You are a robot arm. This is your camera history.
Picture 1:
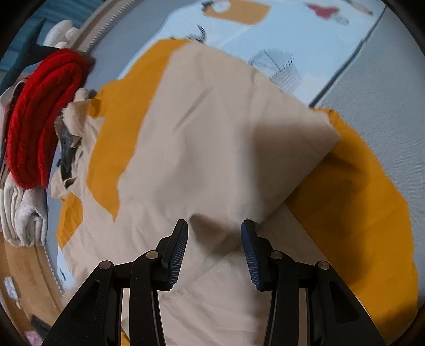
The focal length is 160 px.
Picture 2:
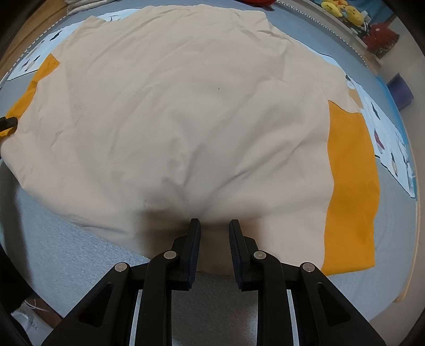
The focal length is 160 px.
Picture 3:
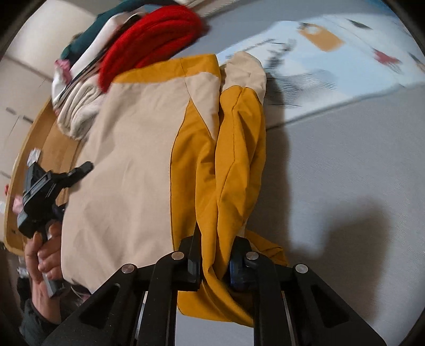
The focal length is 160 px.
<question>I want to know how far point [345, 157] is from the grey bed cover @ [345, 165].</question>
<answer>Just about 9 millimetres.</answer>
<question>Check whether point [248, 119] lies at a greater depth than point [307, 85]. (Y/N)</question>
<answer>N</answer>
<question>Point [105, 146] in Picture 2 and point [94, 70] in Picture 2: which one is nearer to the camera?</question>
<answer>Point [105, 146] in Picture 2 is in front.</answer>
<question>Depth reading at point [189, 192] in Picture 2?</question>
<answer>Approximately 128 millimetres.</answer>
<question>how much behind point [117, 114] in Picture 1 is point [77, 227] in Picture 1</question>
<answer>Something like 79 millimetres.</answer>
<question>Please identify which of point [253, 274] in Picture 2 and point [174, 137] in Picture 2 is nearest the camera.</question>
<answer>The closer one is point [253, 274] in Picture 2.</answer>
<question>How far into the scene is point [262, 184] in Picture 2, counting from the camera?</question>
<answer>That's 139 millimetres.</answer>
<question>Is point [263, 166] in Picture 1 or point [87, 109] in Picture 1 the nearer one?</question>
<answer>Point [263, 166] in Picture 1 is nearer the lens.</answer>
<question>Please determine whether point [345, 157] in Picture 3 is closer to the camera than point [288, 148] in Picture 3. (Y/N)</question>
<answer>Y</answer>
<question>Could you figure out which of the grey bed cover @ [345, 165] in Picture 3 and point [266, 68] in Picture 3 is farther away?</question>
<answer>Point [266, 68] in Picture 3, I'd say.</answer>
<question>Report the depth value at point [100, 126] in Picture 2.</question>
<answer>Maybe 126 millimetres.</answer>
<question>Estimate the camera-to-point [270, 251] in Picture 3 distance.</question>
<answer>Roughly 123 millimetres from the viewpoint.</answer>
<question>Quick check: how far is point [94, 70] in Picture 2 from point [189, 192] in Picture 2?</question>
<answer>Looks like 219 millimetres.</answer>
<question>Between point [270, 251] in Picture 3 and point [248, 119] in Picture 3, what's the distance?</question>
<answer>The distance is about 114 millimetres.</answer>
